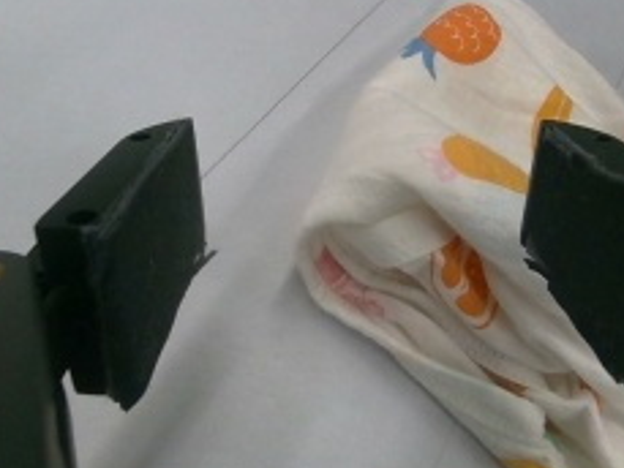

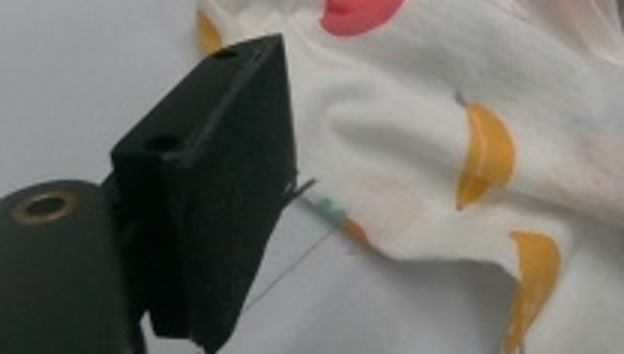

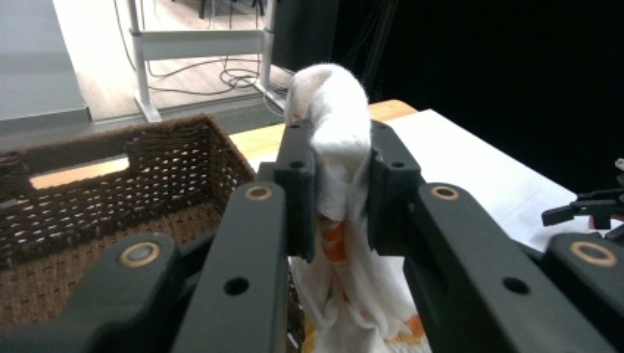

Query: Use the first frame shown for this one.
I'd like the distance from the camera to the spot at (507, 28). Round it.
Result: 18 cm.
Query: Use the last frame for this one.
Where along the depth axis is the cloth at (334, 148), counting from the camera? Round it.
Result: 9 cm.
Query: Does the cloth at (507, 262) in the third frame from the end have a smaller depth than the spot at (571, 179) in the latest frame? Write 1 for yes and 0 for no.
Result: 1
